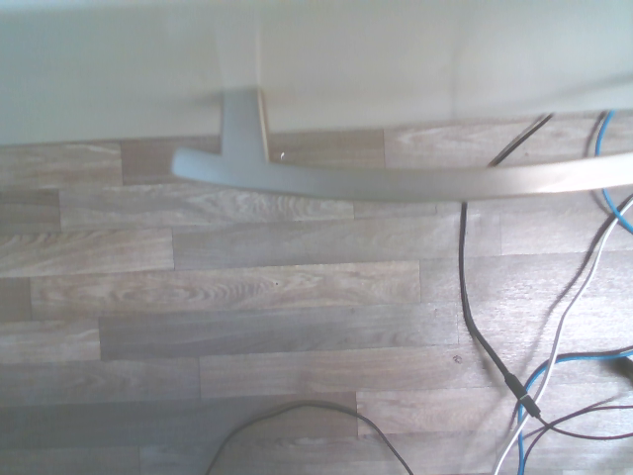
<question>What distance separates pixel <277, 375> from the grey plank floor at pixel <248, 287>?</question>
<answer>Around 0.141 meters, point to point.</answer>
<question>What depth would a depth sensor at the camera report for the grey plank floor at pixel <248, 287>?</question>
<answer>It's 0.906 meters away.</answer>
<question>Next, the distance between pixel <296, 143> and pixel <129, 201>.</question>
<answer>roughly 0.265 meters</answer>
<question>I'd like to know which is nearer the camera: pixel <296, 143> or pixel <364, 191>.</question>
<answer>That's pixel <364, 191>.</answer>
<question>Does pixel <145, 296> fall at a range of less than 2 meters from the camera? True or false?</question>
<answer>true</answer>
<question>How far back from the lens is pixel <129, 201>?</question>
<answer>0.904 meters, roughly.</answer>
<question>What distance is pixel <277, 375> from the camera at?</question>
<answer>It's about 0.912 meters away.</answer>
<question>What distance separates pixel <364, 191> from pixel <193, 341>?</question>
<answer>roughly 0.808 meters</answer>
